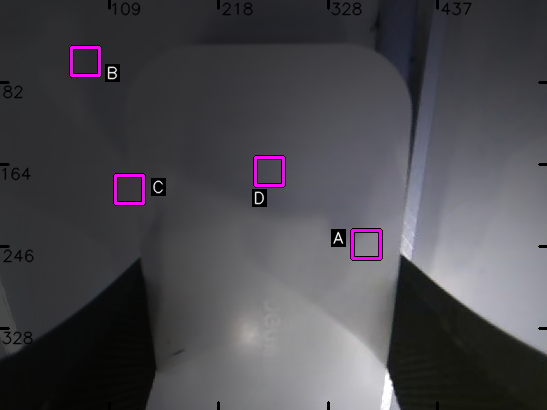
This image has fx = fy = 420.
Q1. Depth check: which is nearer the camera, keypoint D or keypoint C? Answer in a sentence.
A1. Keypoint D is closest.

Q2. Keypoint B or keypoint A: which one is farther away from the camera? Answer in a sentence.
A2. Keypoint B lies farther out.

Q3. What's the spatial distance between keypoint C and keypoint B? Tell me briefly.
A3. ~3.9 cm

